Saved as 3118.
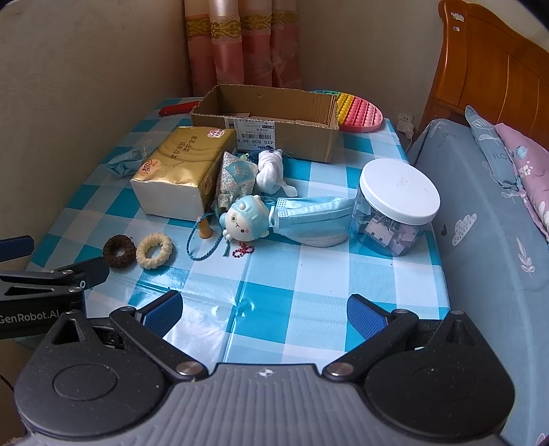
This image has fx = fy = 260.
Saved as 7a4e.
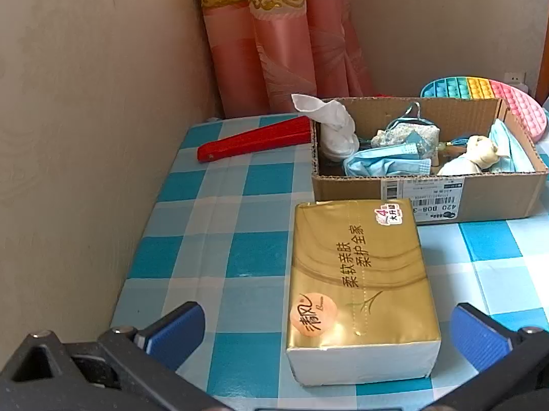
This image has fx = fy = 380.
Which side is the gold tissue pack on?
right
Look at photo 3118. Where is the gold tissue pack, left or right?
left
